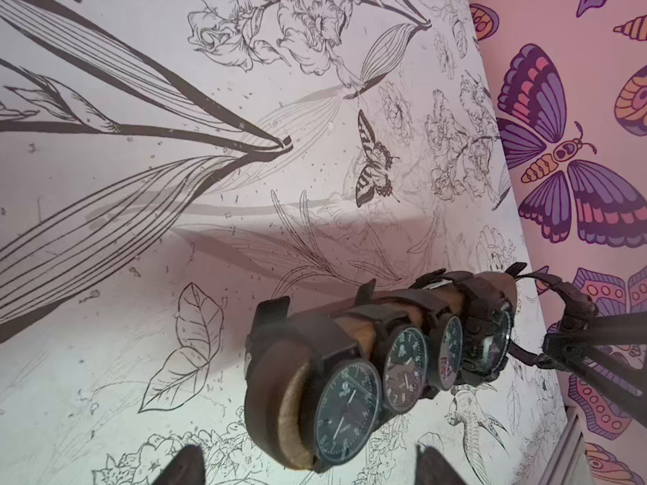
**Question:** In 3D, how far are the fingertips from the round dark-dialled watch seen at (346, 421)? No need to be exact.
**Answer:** 5 centimetres in a straight line.

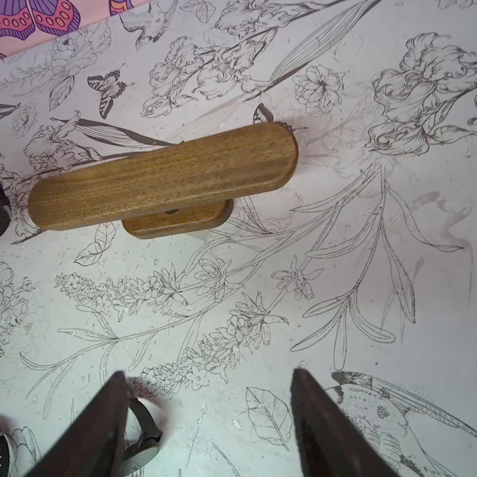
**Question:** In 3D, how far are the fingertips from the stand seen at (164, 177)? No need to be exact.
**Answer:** 17 centimetres in a straight line.

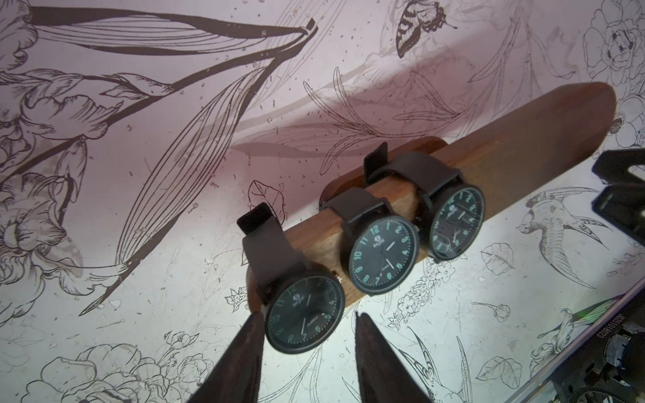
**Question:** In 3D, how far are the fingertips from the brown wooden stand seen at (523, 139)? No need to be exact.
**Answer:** 15 centimetres in a straight line.

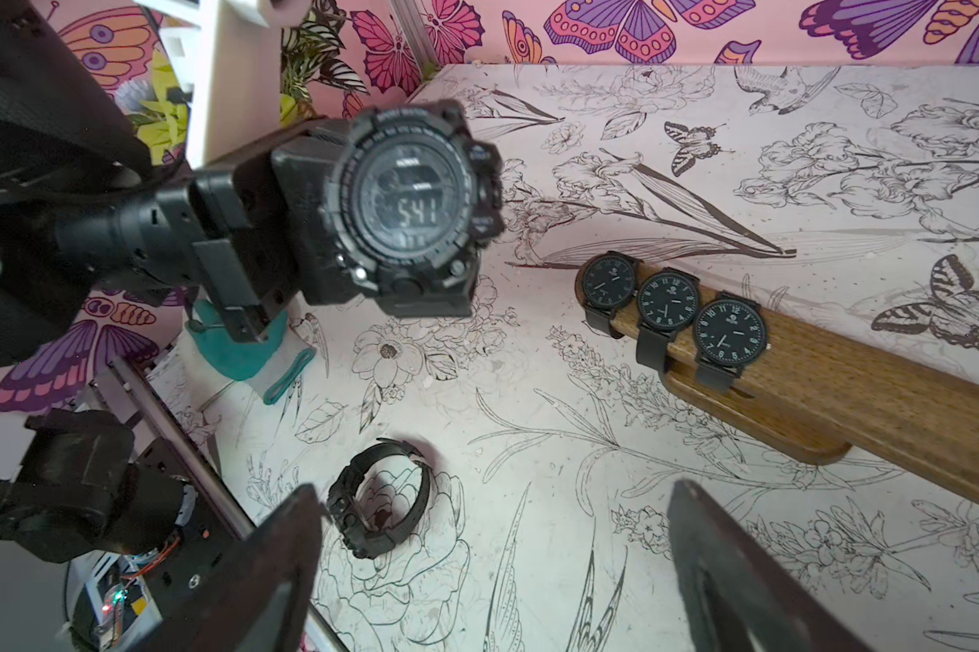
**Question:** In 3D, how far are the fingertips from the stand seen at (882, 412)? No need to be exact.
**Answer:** 24 centimetres in a straight line.

